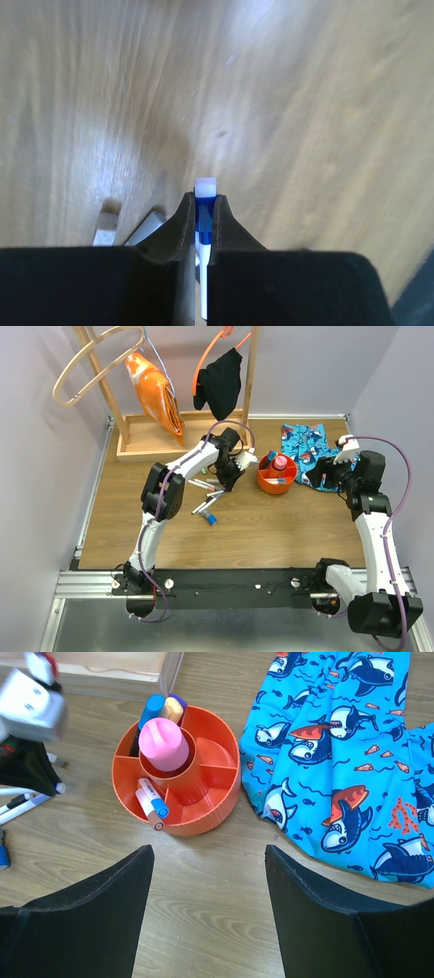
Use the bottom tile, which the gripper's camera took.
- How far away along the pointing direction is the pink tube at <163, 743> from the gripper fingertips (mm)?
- ~122 mm
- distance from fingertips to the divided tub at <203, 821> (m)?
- ~0.151 m
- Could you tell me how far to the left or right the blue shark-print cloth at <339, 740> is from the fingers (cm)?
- right 15.8 cm
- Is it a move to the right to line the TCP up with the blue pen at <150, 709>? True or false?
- false
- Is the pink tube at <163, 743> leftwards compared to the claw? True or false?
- true
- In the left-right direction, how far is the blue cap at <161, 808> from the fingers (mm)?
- left 52 mm
